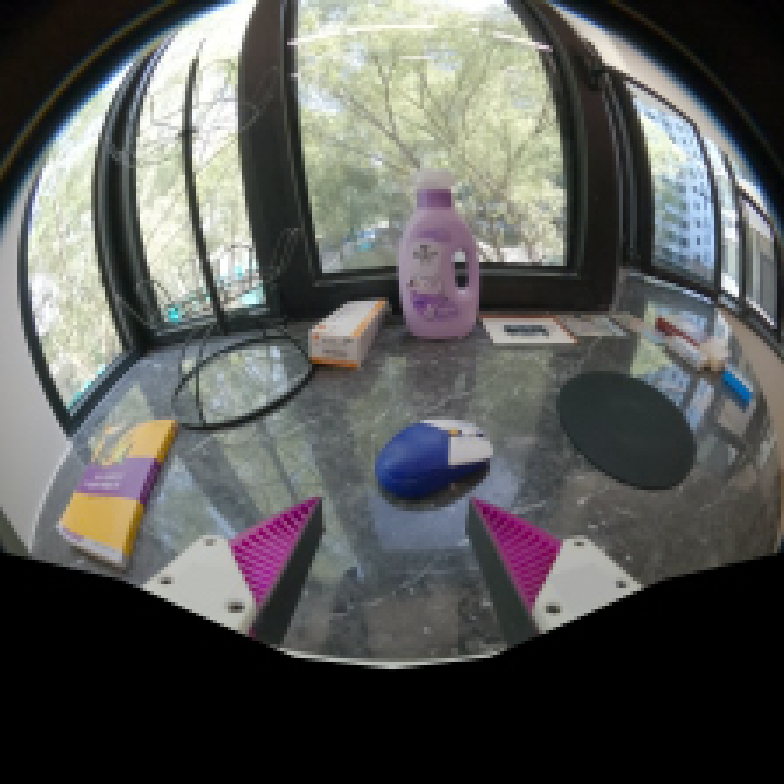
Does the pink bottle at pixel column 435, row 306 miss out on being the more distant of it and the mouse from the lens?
no
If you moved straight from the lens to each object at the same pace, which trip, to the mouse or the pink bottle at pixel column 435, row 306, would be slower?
the pink bottle
